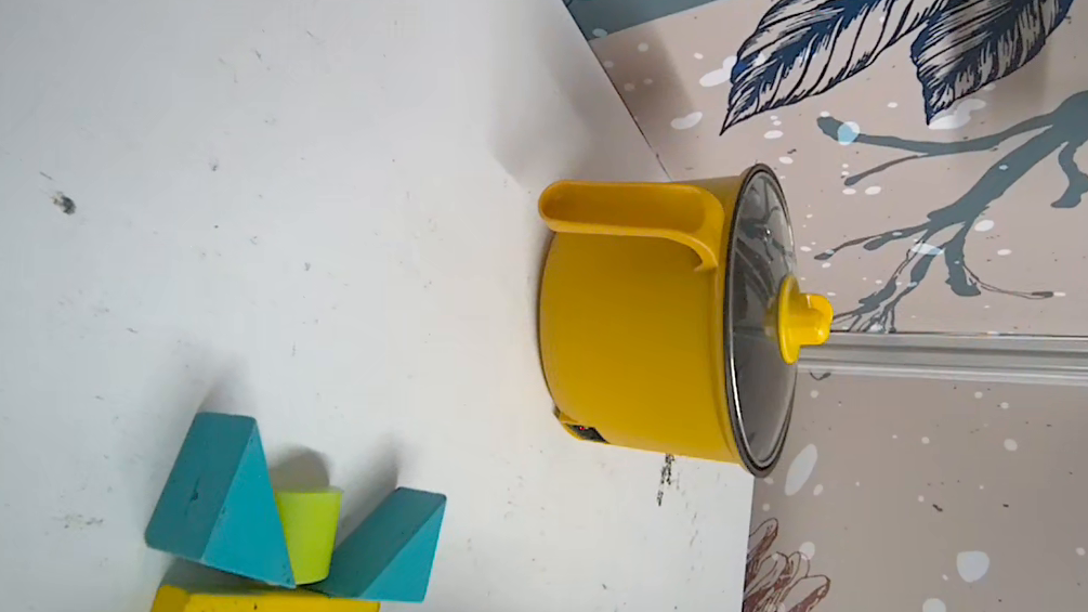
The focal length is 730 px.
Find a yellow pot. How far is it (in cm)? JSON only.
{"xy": [676, 318], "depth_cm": 38.5}
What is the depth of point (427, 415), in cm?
34.9
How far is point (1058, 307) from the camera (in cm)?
78.9
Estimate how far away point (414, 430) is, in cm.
34.1
